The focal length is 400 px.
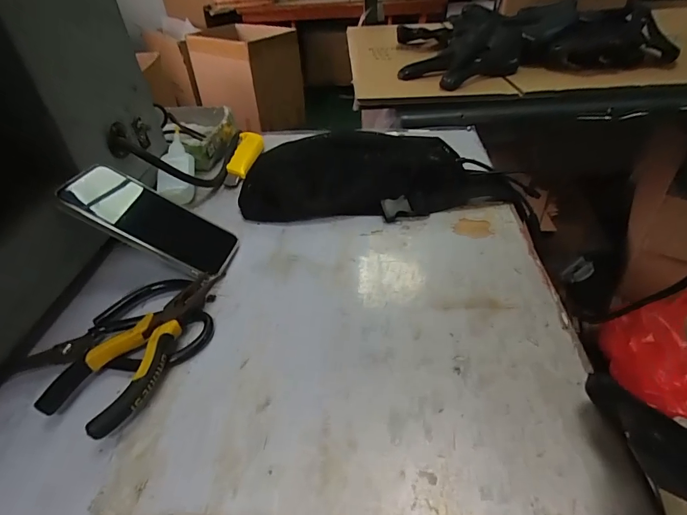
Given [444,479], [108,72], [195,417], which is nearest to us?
[444,479]

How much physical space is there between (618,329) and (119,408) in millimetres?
1260

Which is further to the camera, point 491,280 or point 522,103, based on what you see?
point 522,103

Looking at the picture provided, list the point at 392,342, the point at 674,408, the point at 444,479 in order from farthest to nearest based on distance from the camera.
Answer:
the point at 674,408 > the point at 392,342 > the point at 444,479

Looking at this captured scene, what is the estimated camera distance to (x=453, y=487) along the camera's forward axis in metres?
0.244

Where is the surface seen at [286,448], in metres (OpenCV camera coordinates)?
(-0.039, 0.130, 0.269)

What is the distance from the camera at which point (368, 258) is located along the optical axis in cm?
41.8

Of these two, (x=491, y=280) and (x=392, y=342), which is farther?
(x=491, y=280)

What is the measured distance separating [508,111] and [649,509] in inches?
27.04

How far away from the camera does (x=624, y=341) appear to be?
42.84 inches

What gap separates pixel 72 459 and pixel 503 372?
1.033 ft

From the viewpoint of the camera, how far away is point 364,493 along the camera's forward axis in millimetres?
245

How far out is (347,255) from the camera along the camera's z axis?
0.426 m

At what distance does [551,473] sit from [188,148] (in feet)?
1.861

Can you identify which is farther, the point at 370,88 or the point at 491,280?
the point at 370,88

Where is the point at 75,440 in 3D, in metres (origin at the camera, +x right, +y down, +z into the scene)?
(-0.191, 0.131, 0.282)

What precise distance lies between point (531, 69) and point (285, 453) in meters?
0.894

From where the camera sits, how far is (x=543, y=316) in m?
0.343

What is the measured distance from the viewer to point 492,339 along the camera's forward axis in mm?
329

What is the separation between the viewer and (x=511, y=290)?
37.2 cm

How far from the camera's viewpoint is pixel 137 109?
0.508 meters

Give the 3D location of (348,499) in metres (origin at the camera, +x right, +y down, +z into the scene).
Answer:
(0.003, 0.149, 0.242)

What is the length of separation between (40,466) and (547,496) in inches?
13.02
